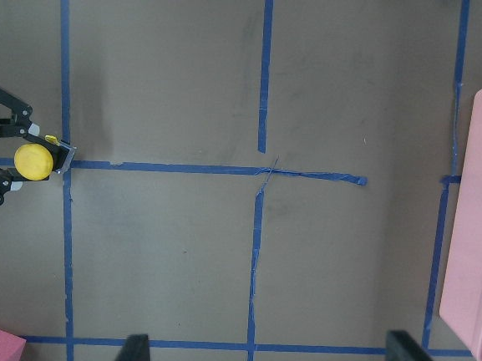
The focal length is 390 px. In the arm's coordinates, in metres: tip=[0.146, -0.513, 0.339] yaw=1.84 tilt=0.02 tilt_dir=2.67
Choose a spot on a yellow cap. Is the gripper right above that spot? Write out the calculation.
Yellow cap: pixel (32, 159)
Spot straight below the gripper: (244, 224)
Offset right in the image ≈ -0.205 m
Offset up in the image ≈ 0.086 m
Image right, in the arm's axes = (cos(yaw), sin(yaw)) = (cos(1.84), sin(1.84)) = (-0.266, 0.964)
Image up, in the arm's axes = (-sin(yaw), cos(yaw)) = (-0.964, -0.266)
Move = offset right × image right + offset up × image up = -0.205 × (-0.266, 0.964) + 0.086 × (-0.964, -0.266) = (-0.028, -0.220) m
Goal = tip + move = (0.146, -0.513) + (-0.028, -0.220) = (0.118, -0.733) m
Length of the move = √((-0.028)² + (-0.220)²) = 0.222 m
Lined up (within 0.02 m)? 0.222 ≥ 0.02, so no
